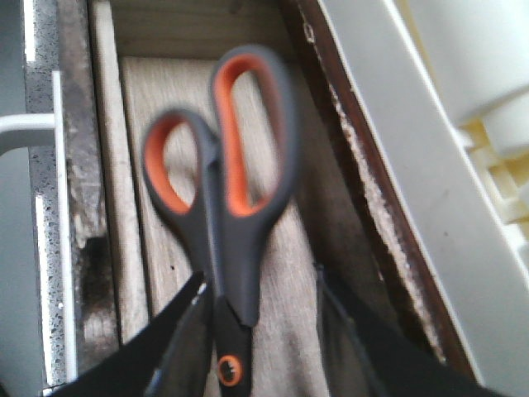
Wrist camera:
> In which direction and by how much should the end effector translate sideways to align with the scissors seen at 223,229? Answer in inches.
Left 0.6 in.
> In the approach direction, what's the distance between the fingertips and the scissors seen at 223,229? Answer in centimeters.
2.4 cm.
